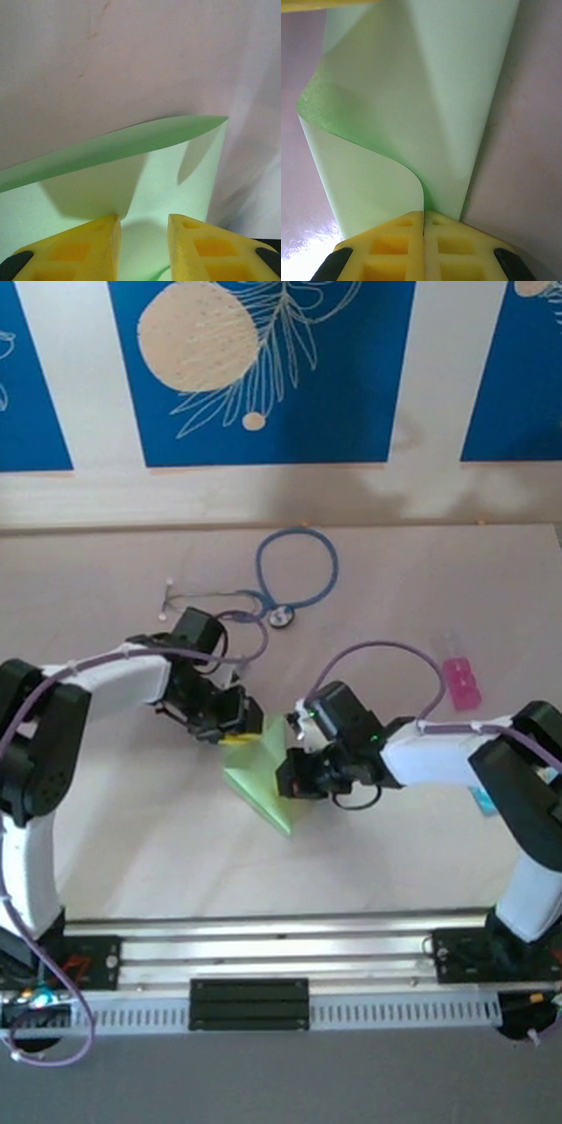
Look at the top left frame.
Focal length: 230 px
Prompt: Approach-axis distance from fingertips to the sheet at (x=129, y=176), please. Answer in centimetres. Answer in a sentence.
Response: The sheet at (x=129, y=176) lies ahead of the gripper tips, along the gripper axis, by 0.8 cm.

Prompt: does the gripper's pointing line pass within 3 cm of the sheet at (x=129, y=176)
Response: yes

